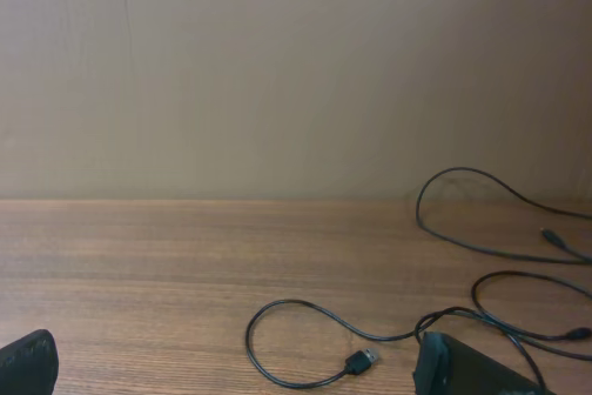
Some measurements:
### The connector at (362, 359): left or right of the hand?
right

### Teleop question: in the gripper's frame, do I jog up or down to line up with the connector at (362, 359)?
down

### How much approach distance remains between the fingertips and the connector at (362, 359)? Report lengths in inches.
6.6 in

